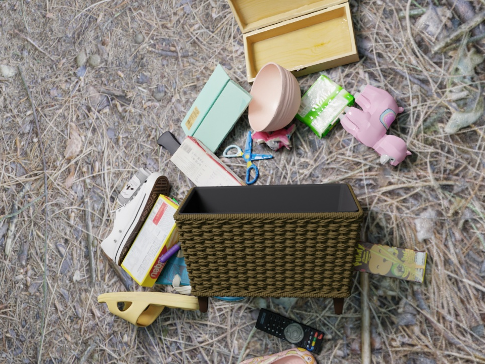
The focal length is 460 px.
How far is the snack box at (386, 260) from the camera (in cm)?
91.0
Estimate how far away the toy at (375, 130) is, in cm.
93.0
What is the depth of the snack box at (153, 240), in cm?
109.1
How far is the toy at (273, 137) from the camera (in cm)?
104.1
